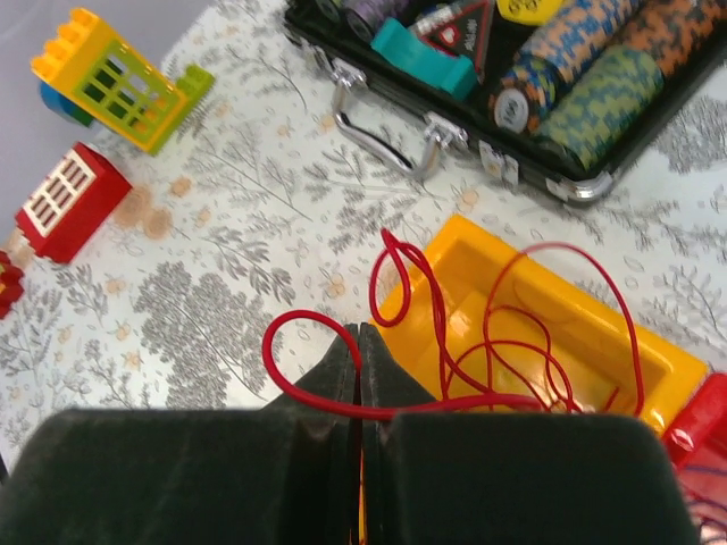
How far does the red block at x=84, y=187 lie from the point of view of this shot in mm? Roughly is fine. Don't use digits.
Three hundred ninety-three millimetres.
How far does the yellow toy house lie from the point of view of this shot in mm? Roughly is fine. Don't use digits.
Three hundred forty-one millimetres.
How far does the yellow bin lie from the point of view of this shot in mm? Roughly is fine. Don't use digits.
One hundred ninety-six millimetres.
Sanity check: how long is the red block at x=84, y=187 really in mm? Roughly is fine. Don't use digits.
One hundred one millimetres.
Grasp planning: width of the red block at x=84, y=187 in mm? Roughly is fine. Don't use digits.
Sixty-five millimetres.
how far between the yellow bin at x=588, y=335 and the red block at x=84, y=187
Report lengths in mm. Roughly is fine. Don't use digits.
Four hundred fourteen millimetres.
